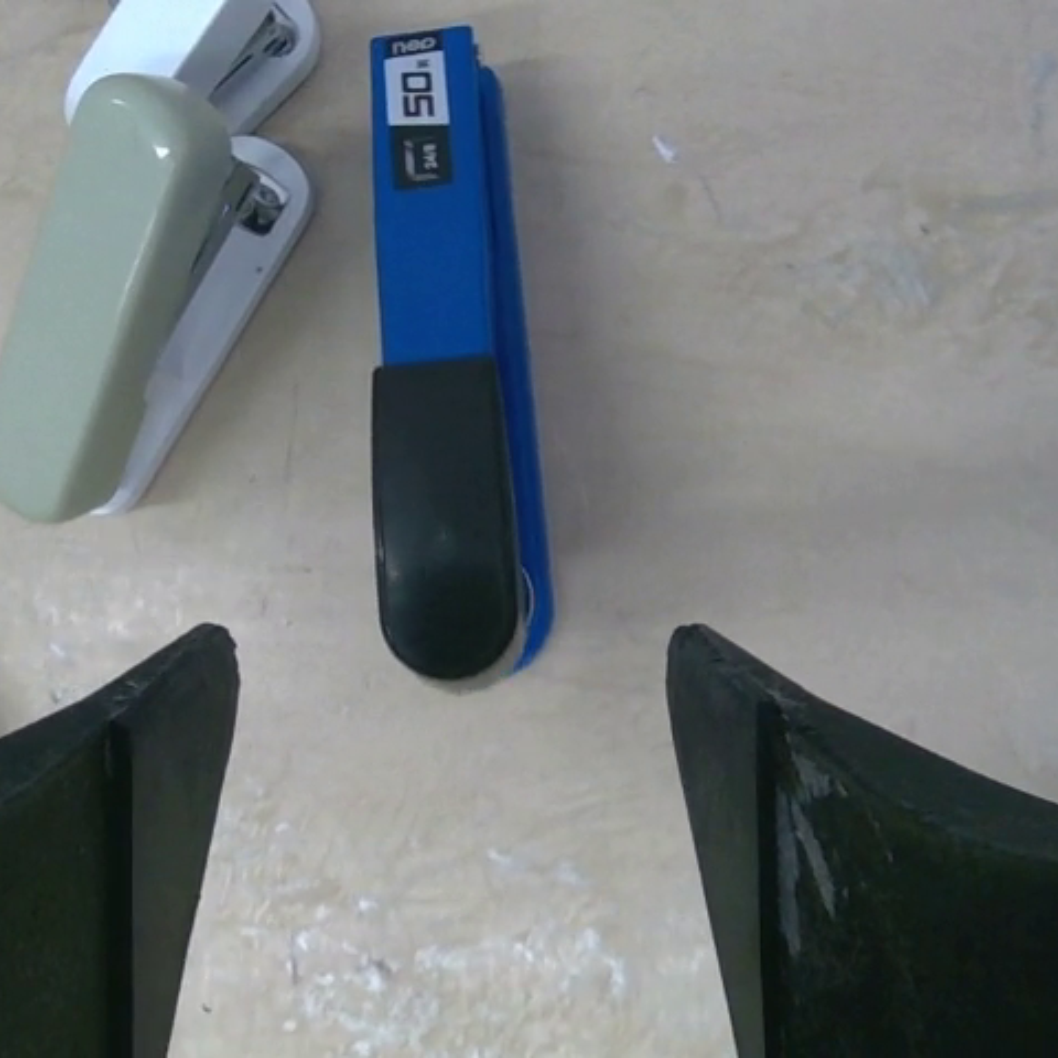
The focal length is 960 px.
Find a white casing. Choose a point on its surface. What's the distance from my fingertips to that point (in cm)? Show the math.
Where the fingertips would meet: pixel (450, 642), depth ≈ 15.0 cm
White casing: pixel (179, 54), depth ≈ 21.1 cm
Ahead = object depth - fingertip depth = 21.1 - 15.0 = 6.1 cm
Right of the fingertips ≈ -6.1 cm
Down from the fingertips ≈ -12.4 cm
Distance = √(ahead² + right² + down²) = √(6.1² + (-6.1)² + (-12.4)²) = 15.1 cm
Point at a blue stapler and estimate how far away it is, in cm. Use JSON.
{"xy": [459, 497], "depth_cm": 18.4}
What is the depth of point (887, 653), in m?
0.236
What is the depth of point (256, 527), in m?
0.254
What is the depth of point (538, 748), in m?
0.247
